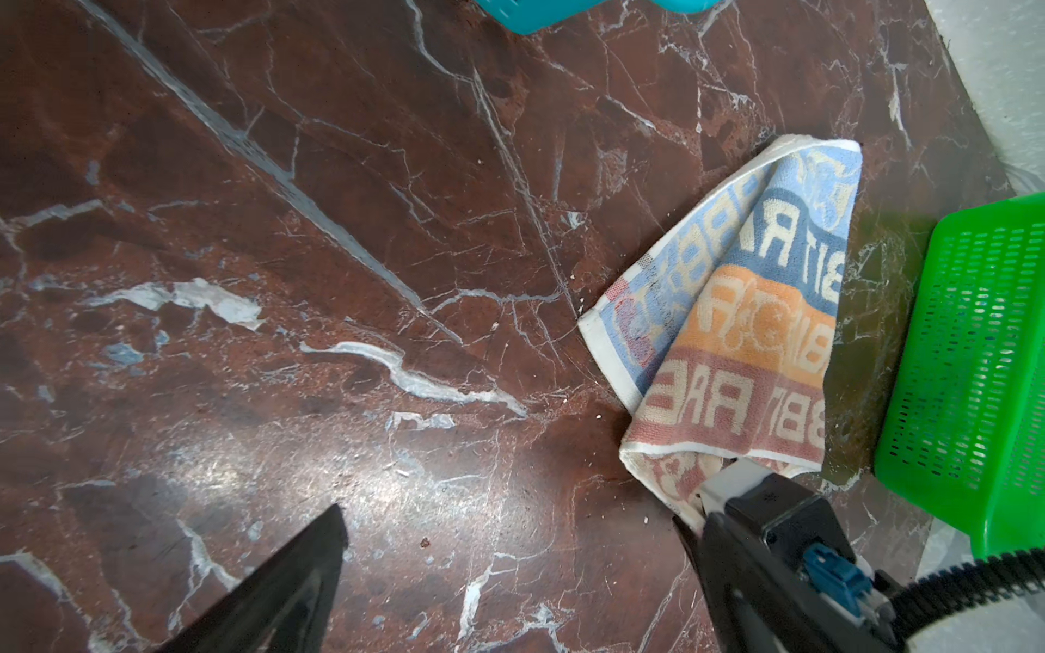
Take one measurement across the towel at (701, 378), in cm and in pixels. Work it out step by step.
Actual size: about 22.7 cm
Opposite edges: (683, 519), (728, 178)
Size in pixels = sqrt((728 - 683)^2 + (519 - 178)^2) = 344 px
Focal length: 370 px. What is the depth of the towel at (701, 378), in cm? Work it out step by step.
Distance = focal length * actual size / size in pixels = 370 * 22.7 / 344 = 24.4 cm
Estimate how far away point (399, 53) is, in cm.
17.5
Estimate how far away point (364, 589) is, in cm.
19.8
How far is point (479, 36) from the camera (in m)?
0.190
